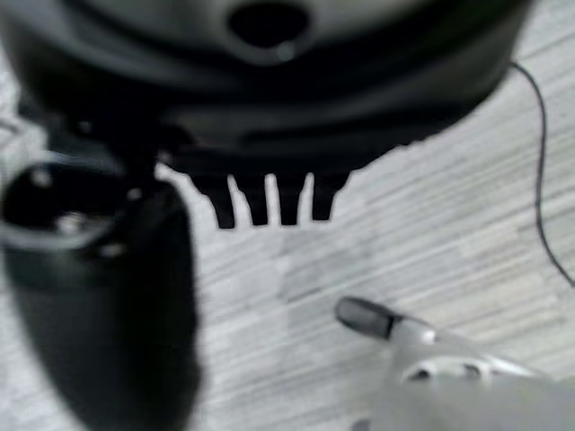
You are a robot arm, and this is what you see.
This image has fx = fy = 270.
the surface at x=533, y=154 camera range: 22 inches
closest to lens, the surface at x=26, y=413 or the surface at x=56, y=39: the surface at x=56, y=39
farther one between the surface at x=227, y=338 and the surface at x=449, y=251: the surface at x=227, y=338
